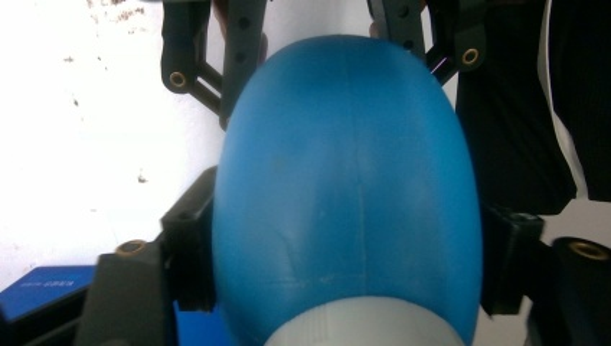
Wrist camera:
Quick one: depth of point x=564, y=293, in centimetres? 6.1
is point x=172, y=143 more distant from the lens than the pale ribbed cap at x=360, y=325 yep
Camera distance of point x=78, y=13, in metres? 0.221
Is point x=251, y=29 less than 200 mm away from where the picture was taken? yep
